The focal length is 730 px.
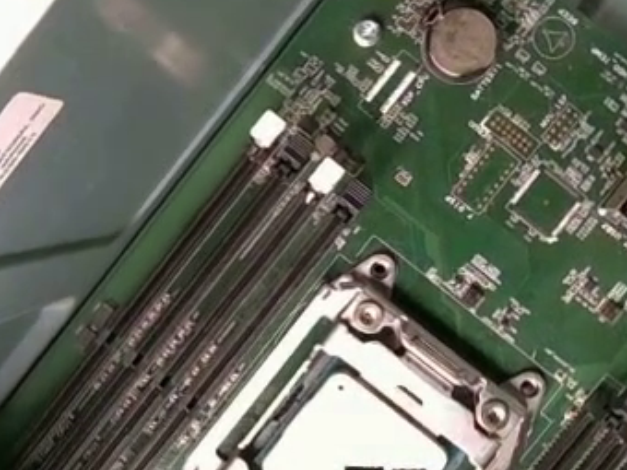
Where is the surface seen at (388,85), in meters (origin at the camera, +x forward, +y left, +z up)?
(0.212, -0.022, 0.044)

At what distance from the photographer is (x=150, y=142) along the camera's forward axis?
174 millimetres

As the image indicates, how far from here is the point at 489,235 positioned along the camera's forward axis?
0.214m

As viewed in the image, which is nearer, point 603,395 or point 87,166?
point 87,166

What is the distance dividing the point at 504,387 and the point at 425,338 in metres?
0.029

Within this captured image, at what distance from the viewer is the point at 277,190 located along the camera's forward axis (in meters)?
0.211

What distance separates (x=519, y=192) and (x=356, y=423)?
0.082m

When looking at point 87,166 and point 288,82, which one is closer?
point 87,166

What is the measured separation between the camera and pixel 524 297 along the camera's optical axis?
21.4 cm

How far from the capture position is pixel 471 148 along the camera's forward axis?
0.212 metres

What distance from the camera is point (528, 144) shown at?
211 millimetres

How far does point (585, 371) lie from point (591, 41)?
97mm

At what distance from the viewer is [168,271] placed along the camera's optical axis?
8.53 inches

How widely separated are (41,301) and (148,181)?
4.1 centimetres

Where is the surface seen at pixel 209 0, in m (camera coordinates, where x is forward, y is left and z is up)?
(0.140, 0.020, 0.046)

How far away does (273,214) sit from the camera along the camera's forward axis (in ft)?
0.698

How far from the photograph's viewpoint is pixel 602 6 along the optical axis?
221 millimetres

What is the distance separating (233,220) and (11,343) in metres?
0.072

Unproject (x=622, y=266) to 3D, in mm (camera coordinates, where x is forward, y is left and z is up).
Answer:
(212, -91, -9)

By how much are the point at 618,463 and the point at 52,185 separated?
172 mm

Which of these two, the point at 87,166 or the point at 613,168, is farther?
the point at 613,168
